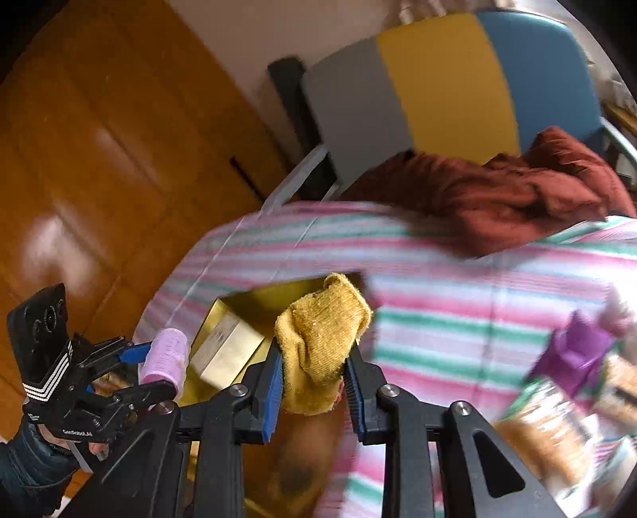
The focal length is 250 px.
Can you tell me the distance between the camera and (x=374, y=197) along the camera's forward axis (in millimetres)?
476

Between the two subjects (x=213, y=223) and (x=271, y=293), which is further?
(x=213, y=223)

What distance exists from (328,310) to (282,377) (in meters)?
0.037

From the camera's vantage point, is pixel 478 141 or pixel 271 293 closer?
pixel 271 293

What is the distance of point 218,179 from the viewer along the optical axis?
1085mm

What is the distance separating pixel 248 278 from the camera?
49.0 cm

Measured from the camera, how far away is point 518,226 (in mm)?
214

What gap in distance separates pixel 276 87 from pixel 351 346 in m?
1.221

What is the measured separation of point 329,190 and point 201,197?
23.62 inches

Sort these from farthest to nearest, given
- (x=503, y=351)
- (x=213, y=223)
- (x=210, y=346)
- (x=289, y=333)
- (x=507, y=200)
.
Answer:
(x=213, y=223) → (x=210, y=346) → (x=507, y=200) → (x=503, y=351) → (x=289, y=333)

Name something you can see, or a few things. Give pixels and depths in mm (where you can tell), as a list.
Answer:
- mustard-yellow cloth (322, 339): 104 mm
- wooden cabinet (99, 159)
- purple packet (573, 354)

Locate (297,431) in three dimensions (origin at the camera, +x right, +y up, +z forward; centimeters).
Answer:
(-1.7, -16.7, 22.9)

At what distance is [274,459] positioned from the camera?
216 mm

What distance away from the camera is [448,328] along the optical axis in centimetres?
22.1

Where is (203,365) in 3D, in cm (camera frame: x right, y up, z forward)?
(-15.0, -12.1, 29.7)

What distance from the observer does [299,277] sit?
40.1 cm

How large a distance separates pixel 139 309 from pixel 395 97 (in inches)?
49.16

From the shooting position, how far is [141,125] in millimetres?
733
